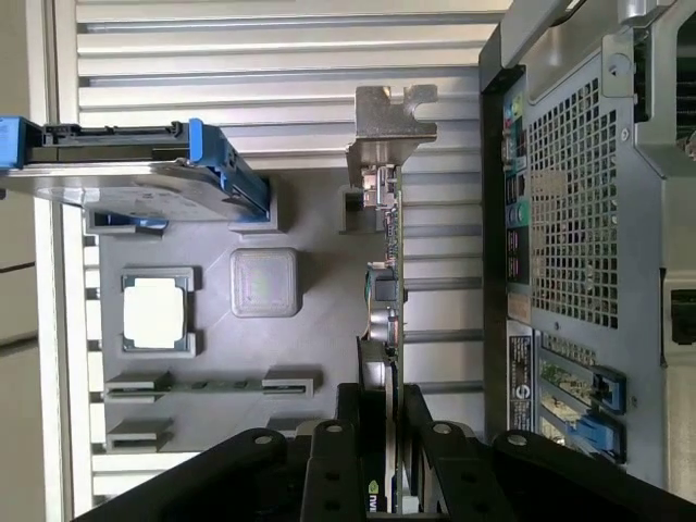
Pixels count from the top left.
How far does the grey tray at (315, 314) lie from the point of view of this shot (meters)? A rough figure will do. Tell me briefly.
The grey tray at (315, 314) sits 0.32 meters from the camera.
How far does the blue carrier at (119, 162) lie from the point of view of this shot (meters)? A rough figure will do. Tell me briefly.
The blue carrier at (119, 162) sits 0.17 meters from the camera.
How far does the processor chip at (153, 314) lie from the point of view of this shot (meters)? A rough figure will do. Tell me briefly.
The processor chip at (153, 314) sits 0.30 meters from the camera.
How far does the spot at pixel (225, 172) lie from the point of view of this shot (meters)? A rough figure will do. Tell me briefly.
The spot at pixel (225, 172) sits 0.18 meters from the camera.
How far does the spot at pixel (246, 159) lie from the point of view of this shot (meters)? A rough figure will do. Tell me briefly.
The spot at pixel (246, 159) sits 0.32 meters from the camera.
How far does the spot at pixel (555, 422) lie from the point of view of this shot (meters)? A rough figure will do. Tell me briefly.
The spot at pixel (555, 422) sits 0.28 meters from the camera.
